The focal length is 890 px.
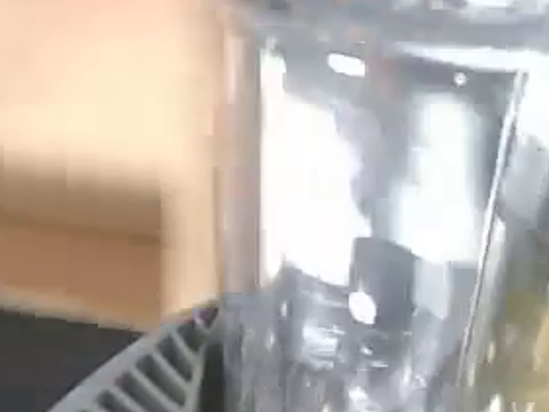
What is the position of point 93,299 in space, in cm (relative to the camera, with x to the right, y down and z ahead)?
(-5.1, 2.6, 26.0)

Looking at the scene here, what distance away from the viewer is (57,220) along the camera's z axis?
0.292 meters

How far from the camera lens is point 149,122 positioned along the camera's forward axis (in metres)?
0.269

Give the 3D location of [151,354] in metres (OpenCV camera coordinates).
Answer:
(-0.015, 0.019, 0.114)

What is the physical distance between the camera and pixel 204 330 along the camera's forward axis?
11.9 centimetres

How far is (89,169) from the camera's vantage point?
0.921ft

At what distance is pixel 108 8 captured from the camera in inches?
10.37

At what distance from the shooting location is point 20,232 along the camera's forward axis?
0.290 metres

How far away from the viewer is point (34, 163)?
0.936 feet

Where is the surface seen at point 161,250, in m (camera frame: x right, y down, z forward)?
(-0.035, 0.014, 0.281)

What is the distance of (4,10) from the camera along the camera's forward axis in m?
0.273

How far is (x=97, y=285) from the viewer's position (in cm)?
26.8
